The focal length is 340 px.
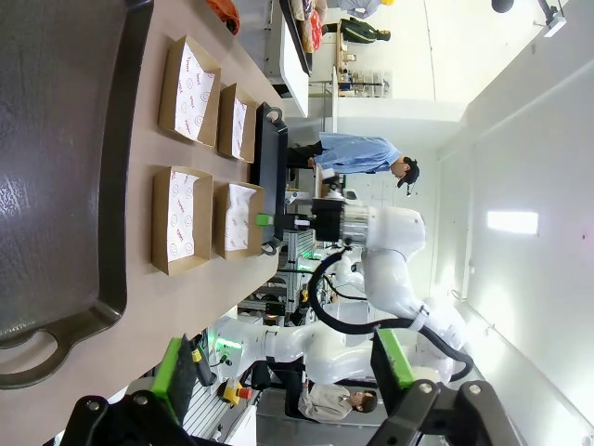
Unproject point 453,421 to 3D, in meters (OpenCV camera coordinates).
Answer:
(0.049, 0.058, 0.082)

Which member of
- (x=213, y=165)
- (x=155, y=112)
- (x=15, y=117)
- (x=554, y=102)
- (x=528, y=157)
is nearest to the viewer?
(x=15, y=117)

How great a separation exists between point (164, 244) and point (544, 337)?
286.8 cm

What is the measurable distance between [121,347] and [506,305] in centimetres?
342.3

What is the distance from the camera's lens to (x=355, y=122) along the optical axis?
4.337m

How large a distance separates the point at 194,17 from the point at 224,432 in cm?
120.1

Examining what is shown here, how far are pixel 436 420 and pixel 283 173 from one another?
3.293ft

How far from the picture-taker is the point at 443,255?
4.702 metres

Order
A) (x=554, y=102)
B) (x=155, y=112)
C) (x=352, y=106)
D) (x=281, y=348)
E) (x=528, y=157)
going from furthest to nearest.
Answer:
(x=352, y=106)
(x=528, y=157)
(x=554, y=102)
(x=281, y=348)
(x=155, y=112)

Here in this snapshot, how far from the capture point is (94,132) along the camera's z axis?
0.975ft

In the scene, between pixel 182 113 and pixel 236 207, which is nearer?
pixel 182 113

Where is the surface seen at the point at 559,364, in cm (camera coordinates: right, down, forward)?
(198.2, 99.6, 177.2)

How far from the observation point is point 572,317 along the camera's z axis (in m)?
1.751

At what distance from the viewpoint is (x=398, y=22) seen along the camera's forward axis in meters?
4.296

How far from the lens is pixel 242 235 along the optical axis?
0.693m

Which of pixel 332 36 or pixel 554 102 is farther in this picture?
pixel 332 36

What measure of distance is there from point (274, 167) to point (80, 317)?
75.2 cm

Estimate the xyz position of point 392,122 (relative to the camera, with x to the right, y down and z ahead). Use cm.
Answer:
(136.9, -145.3, 426.3)

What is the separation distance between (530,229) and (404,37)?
11.216 feet

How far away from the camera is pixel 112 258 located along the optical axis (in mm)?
325

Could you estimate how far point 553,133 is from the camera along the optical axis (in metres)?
2.124

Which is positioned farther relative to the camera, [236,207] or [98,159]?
[236,207]

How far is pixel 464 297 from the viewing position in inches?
150.00
